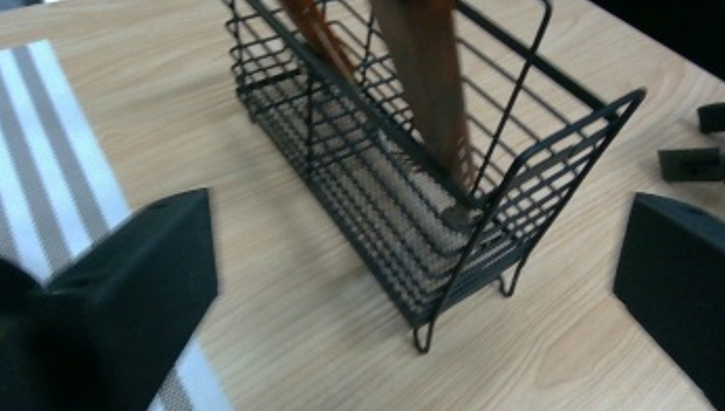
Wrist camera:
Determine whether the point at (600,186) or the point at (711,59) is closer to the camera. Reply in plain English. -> The point at (600,186) is nearer the lens.
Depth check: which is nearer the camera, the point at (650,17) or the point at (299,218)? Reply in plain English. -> Going with the point at (299,218).
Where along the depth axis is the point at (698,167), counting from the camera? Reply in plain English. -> The depth is 30.3 cm.
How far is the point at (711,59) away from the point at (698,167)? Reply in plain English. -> Approximately 104.8 cm.
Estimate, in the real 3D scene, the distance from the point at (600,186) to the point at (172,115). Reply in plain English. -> ~31.1 cm
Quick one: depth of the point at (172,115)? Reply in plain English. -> I'd say 32.7 cm.
